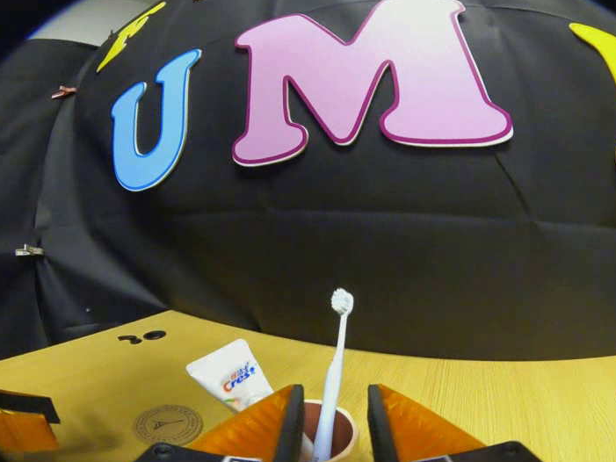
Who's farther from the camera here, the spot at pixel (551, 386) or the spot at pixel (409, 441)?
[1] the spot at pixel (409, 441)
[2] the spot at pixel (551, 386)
[2]
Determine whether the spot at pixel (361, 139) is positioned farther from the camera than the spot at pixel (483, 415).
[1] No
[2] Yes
[2]
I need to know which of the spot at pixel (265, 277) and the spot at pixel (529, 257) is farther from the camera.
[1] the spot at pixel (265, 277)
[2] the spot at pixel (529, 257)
[1]
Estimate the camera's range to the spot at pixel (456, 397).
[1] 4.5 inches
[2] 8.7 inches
[2]
